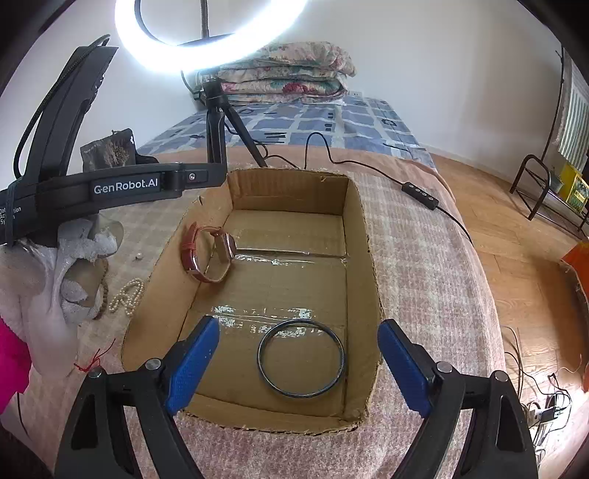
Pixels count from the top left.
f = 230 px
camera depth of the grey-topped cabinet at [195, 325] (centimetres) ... not visible
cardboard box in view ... yes
